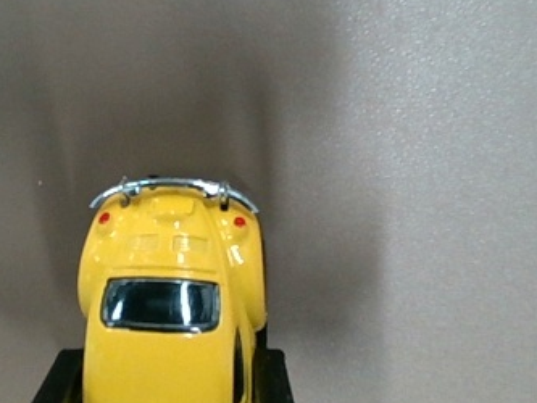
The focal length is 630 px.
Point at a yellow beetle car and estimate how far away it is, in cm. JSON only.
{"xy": [163, 287], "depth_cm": 13.6}
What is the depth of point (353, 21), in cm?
14.8
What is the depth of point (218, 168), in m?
0.158
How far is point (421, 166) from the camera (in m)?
0.154
